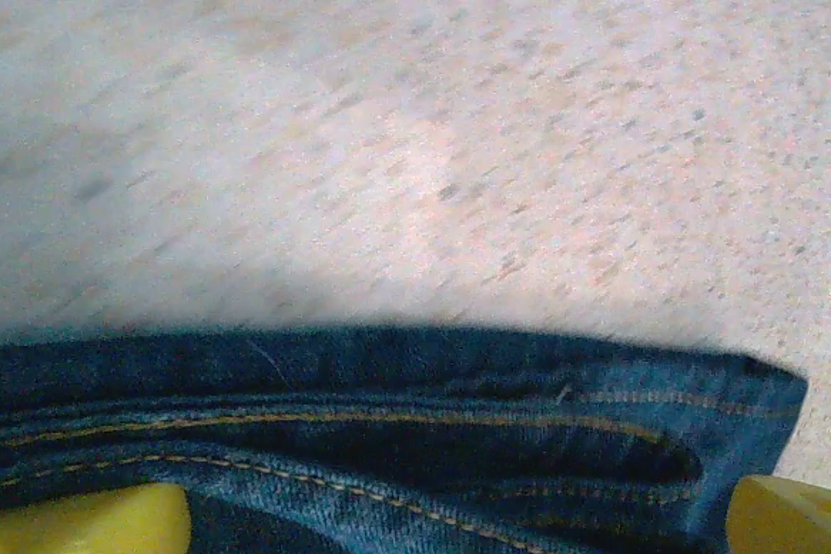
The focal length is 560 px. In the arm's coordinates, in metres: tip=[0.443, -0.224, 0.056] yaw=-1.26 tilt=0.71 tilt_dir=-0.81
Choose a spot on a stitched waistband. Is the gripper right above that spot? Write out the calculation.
Stitched waistband: pixel (416, 452)
Going straight down, the gripper lands at: (362, 441)
Gap right in the image: about 0.013 m
Gap up in the image: about -0.005 m
Image right, in the arm's axes = (cos(yaw), sin(yaw)) = (cos(-1.26), sin(-1.26)) = (0.306, -0.952)
Image up, in the arm's axes = (-sin(yaw), cos(yaw)) = (0.952, 0.306)
Move = gap right * image right + gap up * image up = 0.013 * (0.306, -0.952) + (-0.005) * (0.952, 0.306) = (-0.001, -0.014) m
New position = tip + move = (0.443, -0.224) + (-0.001, -0.014) = (0.442, -0.238) m
Distance to move = sqrt((-0.001)^2 + (-0.014)^2) = 0.014 m
Lined up (within 0.02 m)? 0.014 < 0.02, so yes
